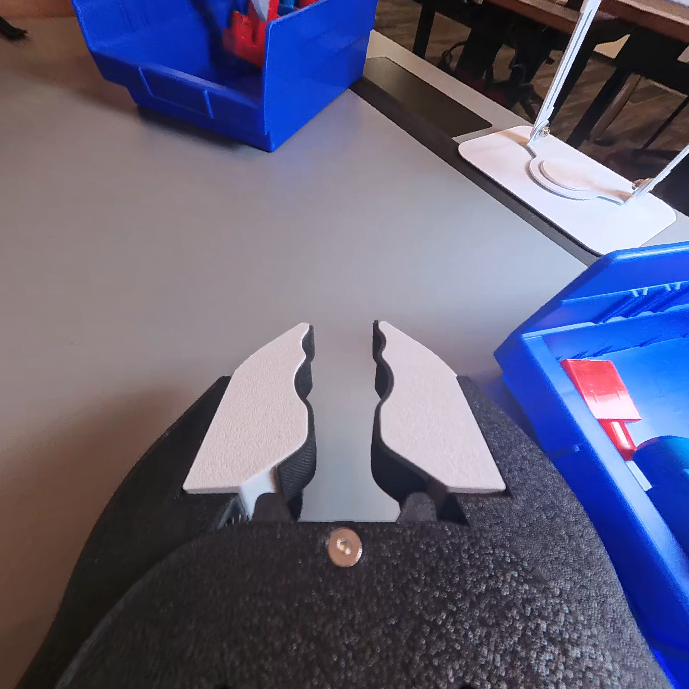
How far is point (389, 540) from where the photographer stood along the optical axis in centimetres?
5.0

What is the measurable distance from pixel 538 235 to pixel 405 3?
5.160 metres

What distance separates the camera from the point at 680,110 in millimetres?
1756

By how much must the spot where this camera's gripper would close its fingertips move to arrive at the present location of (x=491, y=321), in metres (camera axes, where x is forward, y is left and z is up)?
(0.088, -0.118, 0.010)

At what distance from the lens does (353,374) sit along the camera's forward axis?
0.198m

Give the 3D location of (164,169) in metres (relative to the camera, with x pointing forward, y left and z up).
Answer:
(0.287, 0.179, 0.174)

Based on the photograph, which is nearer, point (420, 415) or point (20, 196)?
point (420, 415)

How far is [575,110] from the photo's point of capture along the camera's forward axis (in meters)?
2.257

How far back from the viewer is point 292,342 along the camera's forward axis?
0.111 metres

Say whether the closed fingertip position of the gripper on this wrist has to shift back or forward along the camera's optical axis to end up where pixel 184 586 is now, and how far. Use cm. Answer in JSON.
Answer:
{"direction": "back", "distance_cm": 9.9}

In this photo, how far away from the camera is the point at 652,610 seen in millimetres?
121

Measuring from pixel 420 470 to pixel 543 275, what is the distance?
0.900 ft

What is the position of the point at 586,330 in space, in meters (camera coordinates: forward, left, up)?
(0.175, -0.147, 0.009)

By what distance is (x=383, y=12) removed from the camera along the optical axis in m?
3.257

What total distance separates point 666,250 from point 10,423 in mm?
344

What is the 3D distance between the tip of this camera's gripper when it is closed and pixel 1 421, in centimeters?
19.9

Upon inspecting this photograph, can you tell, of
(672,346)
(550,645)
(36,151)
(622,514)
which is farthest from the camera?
(36,151)

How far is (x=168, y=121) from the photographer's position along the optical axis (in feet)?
1.083

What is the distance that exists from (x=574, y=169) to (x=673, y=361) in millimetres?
254

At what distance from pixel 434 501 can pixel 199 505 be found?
0.050 metres

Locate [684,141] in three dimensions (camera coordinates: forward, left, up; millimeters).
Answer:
(1977, -2323, 1390)

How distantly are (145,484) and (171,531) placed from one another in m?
0.014

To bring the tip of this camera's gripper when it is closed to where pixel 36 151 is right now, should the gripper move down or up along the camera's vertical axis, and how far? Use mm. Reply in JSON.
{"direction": "up", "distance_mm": 179}

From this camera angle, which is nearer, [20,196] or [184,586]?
[184,586]

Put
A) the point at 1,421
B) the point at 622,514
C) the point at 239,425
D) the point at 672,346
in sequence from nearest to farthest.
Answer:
1. the point at 239,425
2. the point at 622,514
3. the point at 1,421
4. the point at 672,346

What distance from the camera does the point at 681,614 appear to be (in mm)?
109
